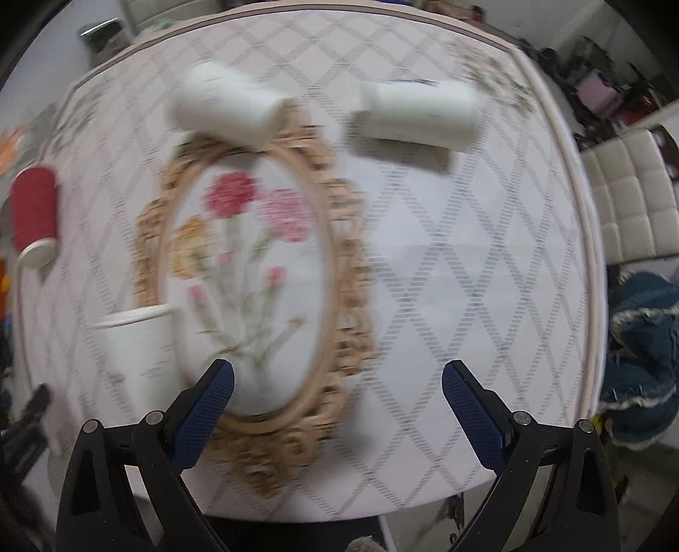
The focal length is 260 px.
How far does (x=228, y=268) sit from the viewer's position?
0.20 meters

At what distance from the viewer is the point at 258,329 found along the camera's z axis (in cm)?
19.7

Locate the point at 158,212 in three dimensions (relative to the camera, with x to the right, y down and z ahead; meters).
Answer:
(-0.166, -0.069, 0.192)

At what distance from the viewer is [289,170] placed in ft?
0.67

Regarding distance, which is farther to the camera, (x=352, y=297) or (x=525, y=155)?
(x=525, y=155)

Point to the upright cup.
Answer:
(138, 344)

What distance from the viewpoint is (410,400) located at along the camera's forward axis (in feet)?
0.67

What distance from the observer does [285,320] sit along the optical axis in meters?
0.20

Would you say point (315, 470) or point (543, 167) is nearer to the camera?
point (315, 470)

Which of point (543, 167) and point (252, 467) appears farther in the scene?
point (543, 167)

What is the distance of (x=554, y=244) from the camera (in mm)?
227

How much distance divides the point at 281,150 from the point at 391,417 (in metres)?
0.25

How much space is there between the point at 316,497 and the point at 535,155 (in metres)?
0.46

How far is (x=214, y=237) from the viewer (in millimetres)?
196

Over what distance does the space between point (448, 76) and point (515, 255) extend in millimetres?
235

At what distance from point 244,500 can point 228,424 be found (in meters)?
0.10

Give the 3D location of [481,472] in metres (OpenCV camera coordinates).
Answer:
(0.162, 0.209, 0.208)

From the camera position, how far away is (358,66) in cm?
21.5
